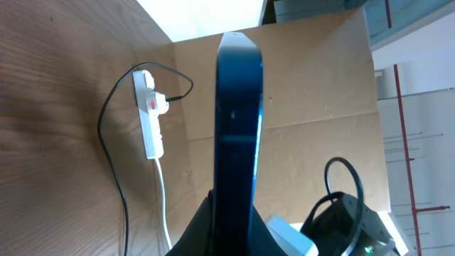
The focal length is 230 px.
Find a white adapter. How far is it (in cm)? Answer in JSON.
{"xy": [151, 99], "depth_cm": 51.8}
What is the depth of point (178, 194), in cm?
74.7
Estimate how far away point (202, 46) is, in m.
0.938
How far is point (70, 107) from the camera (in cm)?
31.3
